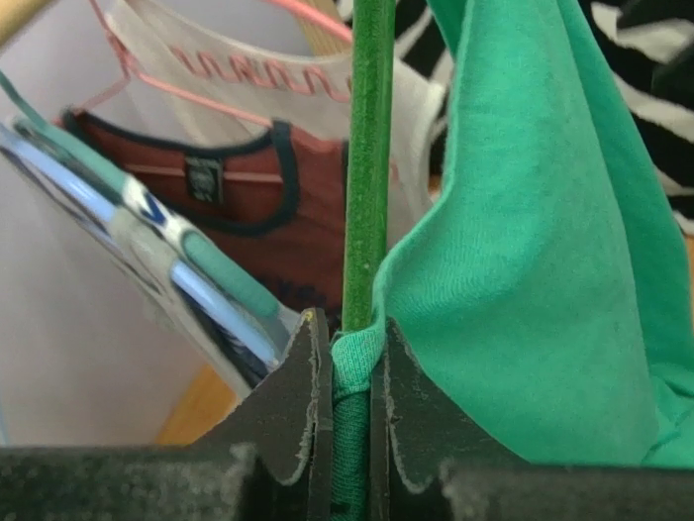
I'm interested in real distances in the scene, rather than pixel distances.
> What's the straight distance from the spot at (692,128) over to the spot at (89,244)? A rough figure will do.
approximately 71 centimeters
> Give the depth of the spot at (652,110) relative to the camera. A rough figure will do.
approximately 71 centimeters
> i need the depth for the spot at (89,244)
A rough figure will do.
approximately 78 centimeters
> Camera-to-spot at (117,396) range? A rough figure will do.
approximately 85 centimeters
